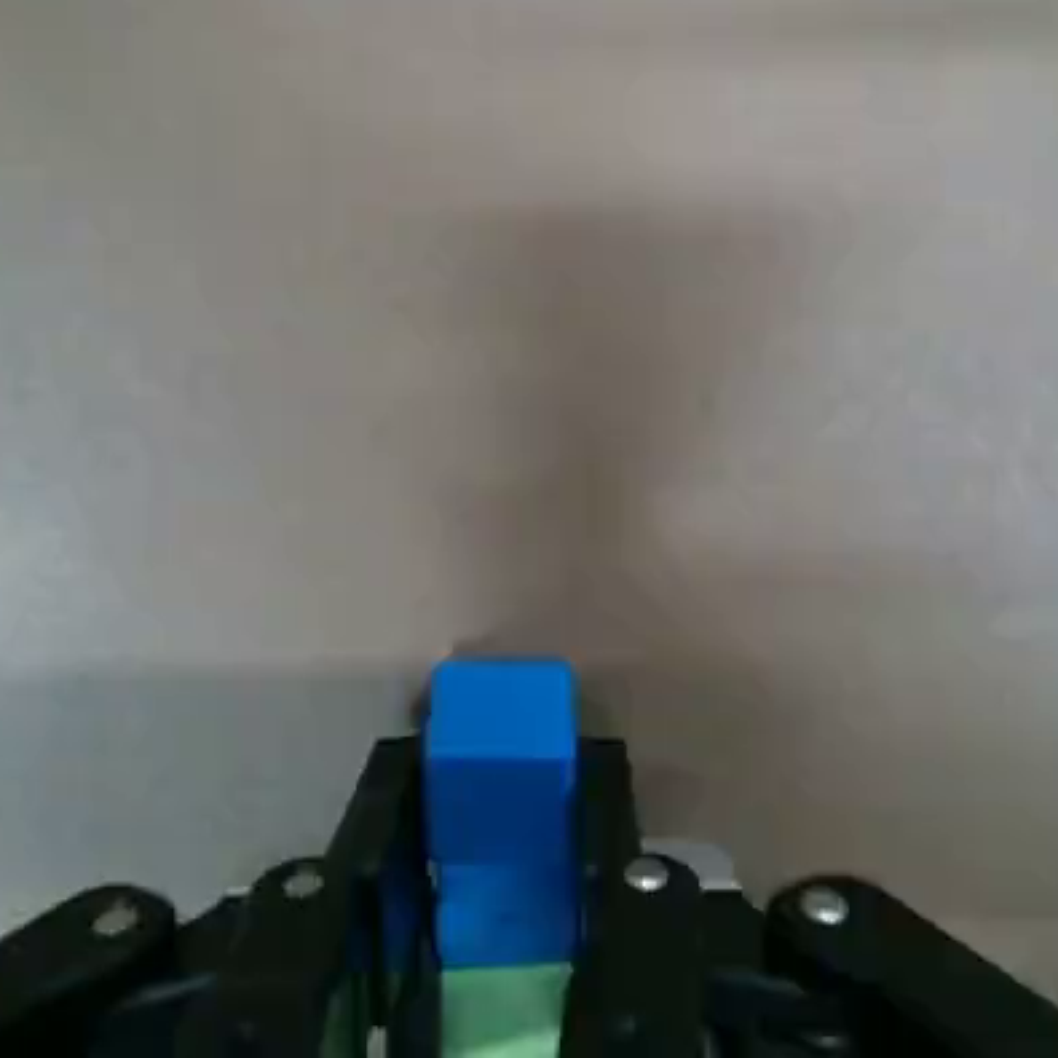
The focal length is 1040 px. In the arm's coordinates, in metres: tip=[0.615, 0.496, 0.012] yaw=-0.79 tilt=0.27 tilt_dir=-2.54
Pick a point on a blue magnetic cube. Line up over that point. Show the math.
Blue magnetic cube: at (502, 716)
Where the gripper would land: (506, 782)
Error right in the image: about 0.001 m
Error up in the image: about 0.020 m
Image right, in the arm's axes = (cos(yaw), sin(yaw)) = (cos(-0.79), sin(-0.79)) = (0.704, -0.710)
Image up, in the arm's axes = (-sin(yaw), cos(yaw)) = (0.710, 0.704)
Move = error right * image right + error up * image up = 0.001 * (0.704, -0.710) + 0.020 * (0.710, 0.704) = (0.015, 0.013) m
New position = tip + move = (0.615, 0.496) + (0.015, 0.013) = (0.630, 0.509) m
Distance to move = sqrt(0.015^2 + 0.013^2) = 0.01985 m
Lined up already (within 0.02 m)? 0.01985 < 0.02, so yes
